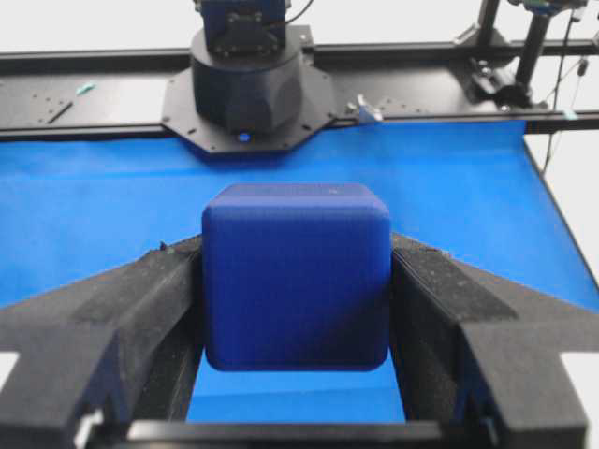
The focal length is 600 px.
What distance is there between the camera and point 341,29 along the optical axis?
846 millimetres

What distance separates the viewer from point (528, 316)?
0.096 meters

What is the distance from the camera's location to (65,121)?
2.282 ft

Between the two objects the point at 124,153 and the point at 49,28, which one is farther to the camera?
the point at 49,28

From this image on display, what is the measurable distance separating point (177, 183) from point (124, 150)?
0.079 metres

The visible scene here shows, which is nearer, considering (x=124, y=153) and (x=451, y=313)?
(x=451, y=313)

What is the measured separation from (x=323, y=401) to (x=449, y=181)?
285 mm

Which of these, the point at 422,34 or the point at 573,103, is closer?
the point at 573,103

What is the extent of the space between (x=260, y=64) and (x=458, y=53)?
0.315m

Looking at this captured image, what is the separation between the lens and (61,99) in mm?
724

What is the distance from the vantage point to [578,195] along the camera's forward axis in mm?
615

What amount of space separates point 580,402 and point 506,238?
512mm

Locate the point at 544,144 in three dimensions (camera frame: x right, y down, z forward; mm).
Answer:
(288, -87, 672)

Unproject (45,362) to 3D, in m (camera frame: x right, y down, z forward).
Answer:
(-0.037, 0.021, 0.090)

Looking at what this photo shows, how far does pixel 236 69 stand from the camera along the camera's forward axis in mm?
599

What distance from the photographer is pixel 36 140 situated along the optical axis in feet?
2.154

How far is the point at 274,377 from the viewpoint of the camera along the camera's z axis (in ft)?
1.539

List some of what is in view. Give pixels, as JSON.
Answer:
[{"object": "blue block", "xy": [296, 276]}]
